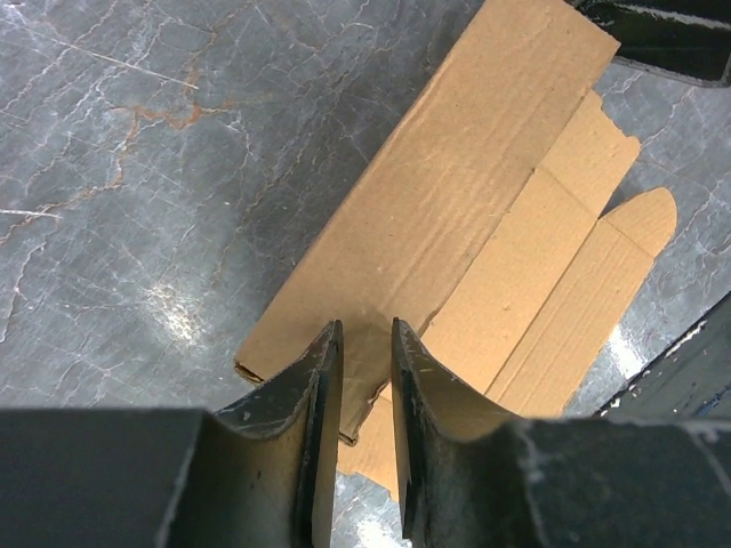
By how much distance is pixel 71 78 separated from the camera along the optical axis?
20.3 cm

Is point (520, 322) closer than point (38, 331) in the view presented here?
No

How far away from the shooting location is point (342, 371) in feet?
0.462

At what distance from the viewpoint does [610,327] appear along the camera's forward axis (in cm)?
29.3

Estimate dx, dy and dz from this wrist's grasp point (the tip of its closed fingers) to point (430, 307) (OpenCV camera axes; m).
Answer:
(0.023, -0.008, 0.011)

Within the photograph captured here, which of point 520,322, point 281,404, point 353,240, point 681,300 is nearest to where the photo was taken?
point 281,404

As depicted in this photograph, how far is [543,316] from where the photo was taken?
283 millimetres

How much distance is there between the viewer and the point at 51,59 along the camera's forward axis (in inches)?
7.87

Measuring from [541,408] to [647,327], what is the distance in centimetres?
10.1

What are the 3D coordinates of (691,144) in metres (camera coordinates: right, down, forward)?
(0.220, -0.090, 0.305)

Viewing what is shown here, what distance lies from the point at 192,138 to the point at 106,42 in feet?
0.180

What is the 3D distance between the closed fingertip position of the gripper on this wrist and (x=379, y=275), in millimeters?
20

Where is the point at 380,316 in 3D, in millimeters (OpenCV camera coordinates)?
(3, 14, 155)

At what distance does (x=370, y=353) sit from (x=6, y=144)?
19.0 centimetres

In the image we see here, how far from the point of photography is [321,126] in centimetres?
23.6

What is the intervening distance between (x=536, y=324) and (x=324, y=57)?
0.200m

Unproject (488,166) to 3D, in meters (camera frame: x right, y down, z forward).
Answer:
(0.041, -0.039, 0.159)

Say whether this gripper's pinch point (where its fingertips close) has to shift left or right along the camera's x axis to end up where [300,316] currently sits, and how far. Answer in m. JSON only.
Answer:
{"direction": "left", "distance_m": 0.021}

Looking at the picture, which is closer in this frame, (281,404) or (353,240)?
(281,404)

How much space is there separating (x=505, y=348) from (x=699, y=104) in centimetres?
21.7

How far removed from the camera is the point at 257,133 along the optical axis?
228 mm

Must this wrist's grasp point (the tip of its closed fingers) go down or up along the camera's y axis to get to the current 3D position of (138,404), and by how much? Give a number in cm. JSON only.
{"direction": "down", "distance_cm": 4.7}

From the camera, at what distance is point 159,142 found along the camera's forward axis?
21.6 centimetres

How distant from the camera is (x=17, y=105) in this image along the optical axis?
0.198m

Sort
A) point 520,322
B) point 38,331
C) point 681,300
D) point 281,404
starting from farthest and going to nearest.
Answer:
1. point 681,300
2. point 520,322
3. point 38,331
4. point 281,404

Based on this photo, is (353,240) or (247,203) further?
(247,203)

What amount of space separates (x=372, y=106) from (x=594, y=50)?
4.48 inches
